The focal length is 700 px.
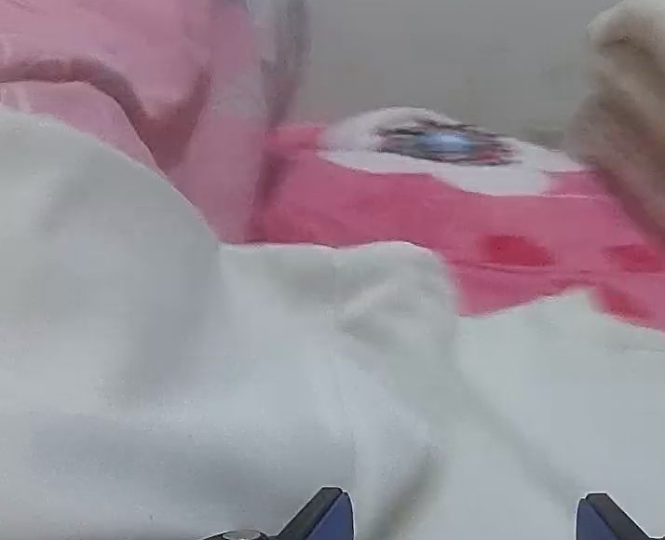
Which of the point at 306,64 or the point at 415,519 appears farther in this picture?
the point at 306,64

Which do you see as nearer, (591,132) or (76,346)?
(76,346)

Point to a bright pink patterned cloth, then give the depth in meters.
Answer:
(556, 224), 0.464 meters

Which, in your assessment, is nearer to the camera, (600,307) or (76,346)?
(76,346)

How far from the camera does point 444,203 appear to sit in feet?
1.590

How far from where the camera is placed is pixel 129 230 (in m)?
0.190

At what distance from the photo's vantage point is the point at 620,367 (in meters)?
0.295

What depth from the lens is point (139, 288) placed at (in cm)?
18.4

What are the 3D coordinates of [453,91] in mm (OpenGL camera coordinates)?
(224, 348, -1310)

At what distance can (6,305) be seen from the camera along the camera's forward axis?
0.511ft

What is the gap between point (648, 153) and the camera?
0.475m

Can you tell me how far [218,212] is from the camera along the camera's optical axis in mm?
302

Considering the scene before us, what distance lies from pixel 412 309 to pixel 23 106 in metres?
0.156

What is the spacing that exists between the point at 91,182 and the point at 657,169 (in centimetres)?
40.5

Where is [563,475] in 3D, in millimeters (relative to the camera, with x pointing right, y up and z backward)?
(82, -73, -233)

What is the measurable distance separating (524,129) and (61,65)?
1.230 meters

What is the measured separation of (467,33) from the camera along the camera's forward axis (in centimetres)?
126.1

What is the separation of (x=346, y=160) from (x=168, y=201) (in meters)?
0.369
